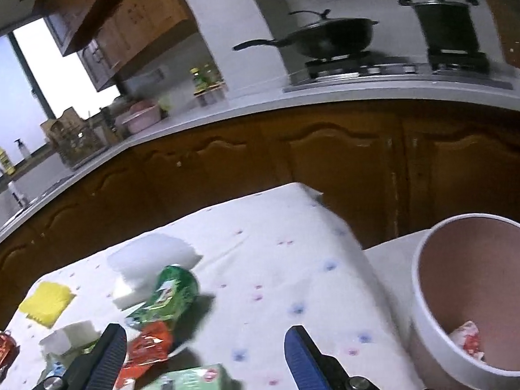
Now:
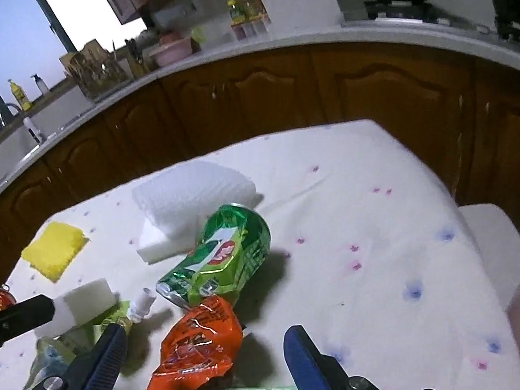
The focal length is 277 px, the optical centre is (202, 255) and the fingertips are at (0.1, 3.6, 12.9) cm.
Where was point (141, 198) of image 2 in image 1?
[113, 263]
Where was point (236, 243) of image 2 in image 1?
[173, 289]
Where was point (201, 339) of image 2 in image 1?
[149, 344]
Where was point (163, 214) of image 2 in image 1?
[130, 274]
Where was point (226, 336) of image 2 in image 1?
[163, 341]
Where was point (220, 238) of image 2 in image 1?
[165, 287]
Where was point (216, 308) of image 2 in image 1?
[158, 326]
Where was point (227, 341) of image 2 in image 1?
[164, 344]
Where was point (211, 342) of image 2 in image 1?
[154, 345]
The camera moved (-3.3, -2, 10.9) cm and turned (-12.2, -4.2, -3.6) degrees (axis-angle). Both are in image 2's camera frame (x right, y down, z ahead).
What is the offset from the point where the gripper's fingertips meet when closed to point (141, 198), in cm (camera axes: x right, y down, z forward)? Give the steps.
In image 1: (113, 263)
Lens distortion: small
With the camera's turn undone = (113, 263) rotated by (12.2, 4.2, 3.6) degrees = (135, 199)
Disparity in x = 135 - 141 = -6 px, too small to triangulate
Estimated depth ≈ 26.7 cm
Right of the camera ≈ -6.2 cm
Down from the camera ≈ -5.7 cm
Offset = (right, down, depth) - fingertips = (-6.2, -5.7, 26.7) - (0.1, 3.6, 12.9) = (-6.3, -9.3, 13.8) cm
Would closing now pinch that exact spot? no
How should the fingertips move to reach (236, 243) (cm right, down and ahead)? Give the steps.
In image 1: (173, 289)
Lens distortion: small
With the camera's turn undone = (173, 289) rotated by (12.2, 4.2, 3.6) degrees = (193, 229)
Disparity in x = 193 - 236 = -43 px
Pixels from centre = 193 - 202 = -9 px
Depth = (focal length * move right - pixels from centre * move ahead) / disparity = (277 * (-3.3) - (-9) * 10.9) / (-43) = (-914.1 - (-98.1)) / (-43) = -816 / (-43) = 19.0 cm
Right of the camera = (x - centre x) * depth / focal length = (236 - 202) * 19.0 / 277 = 2.3 cm
Down from the camera = (y - centre y) * depth / focal length = (243 - 255) * 19.0 / 277 = -0.8 cm
Offset = (right, down, depth) - fingertips = (2.3, -0.8, 19.0) - (0.1, 3.6, 12.9) = (2.2, -4.4, 6.1) cm
Would closing now pinch that exact spot? no
